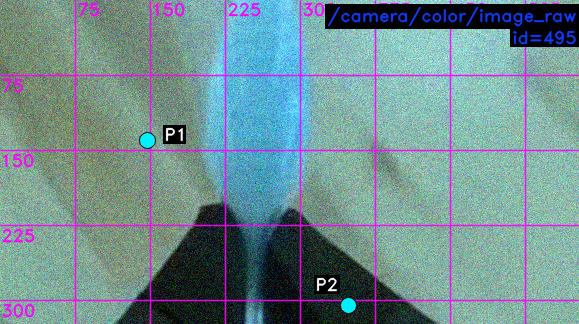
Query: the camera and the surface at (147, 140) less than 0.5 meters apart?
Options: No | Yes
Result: Yes
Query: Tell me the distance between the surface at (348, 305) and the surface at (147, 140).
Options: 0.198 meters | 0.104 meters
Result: 0.198 meters
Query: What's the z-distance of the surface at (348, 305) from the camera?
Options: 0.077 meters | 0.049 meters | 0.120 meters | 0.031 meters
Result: 0.077 meters
